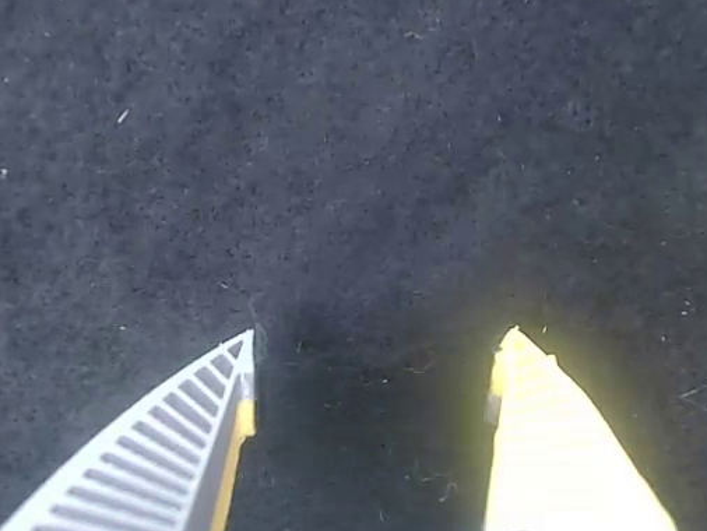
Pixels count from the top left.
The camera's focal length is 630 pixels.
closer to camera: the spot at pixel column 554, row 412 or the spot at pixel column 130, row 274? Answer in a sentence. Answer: The spot at pixel column 554, row 412 is nearer.
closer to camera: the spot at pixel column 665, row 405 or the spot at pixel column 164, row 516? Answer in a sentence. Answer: The spot at pixel column 164, row 516 is nearer.
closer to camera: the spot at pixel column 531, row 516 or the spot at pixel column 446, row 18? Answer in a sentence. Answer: The spot at pixel column 531, row 516 is nearer.
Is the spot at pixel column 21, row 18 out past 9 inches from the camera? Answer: No
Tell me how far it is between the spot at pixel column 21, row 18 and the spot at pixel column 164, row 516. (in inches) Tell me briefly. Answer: About 4 inches apart.
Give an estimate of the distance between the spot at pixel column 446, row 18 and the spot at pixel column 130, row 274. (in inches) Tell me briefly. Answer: About 3 inches.
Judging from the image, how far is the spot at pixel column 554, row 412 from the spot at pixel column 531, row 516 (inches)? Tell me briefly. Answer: About 1 inch.
